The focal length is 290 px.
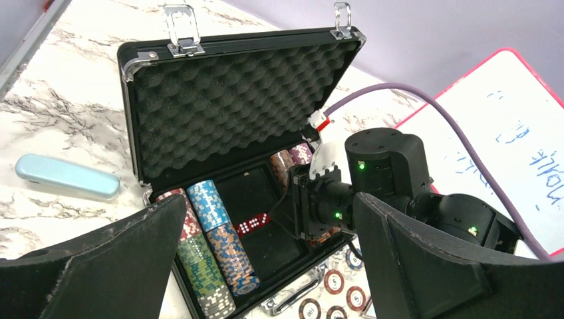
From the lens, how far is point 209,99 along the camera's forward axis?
1.063 ft

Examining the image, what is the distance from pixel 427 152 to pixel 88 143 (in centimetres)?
65.4

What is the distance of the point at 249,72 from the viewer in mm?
324

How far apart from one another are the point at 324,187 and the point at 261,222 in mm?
141

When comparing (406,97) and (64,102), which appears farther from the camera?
(406,97)

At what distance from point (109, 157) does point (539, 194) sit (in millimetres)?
816

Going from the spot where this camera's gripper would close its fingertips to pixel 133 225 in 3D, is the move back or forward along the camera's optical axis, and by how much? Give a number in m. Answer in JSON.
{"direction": "back", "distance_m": 0.052}

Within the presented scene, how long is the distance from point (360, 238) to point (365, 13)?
23.95 inches

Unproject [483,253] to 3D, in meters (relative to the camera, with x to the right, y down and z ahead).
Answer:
(0.049, 0.023, 0.071)

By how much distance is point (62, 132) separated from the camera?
39.2 cm

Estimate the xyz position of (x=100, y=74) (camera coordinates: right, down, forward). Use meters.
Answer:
(-0.287, -0.138, 0.443)

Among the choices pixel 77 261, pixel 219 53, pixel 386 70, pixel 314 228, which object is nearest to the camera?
pixel 77 261

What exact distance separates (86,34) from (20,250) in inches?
13.04

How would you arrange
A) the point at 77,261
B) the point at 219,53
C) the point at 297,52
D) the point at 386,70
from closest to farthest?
1. the point at 77,261
2. the point at 219,53
3. the point at 297,52
4. the point at 386,70

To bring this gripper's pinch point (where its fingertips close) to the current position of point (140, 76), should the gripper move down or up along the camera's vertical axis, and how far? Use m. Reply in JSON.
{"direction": "up", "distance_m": 0.093}

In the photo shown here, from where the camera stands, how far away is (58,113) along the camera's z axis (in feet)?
1.305

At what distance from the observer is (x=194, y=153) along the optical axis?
0.400 metres

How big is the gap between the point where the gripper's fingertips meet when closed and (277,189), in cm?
34.0

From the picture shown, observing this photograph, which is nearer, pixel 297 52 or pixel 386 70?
pixel 297 52

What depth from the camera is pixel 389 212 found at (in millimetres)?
112

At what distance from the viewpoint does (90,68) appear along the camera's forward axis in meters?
0.440

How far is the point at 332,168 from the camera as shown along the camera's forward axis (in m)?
0.367

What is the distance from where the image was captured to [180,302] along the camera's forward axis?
0.382 m

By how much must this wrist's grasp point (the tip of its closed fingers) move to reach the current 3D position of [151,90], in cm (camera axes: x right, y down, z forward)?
(-11.7, -8.6, 11.8)

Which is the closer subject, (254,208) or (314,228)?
(314,228)

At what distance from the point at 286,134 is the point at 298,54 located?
0.181m

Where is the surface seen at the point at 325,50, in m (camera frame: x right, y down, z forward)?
(0.052, -0.144, 0.369)
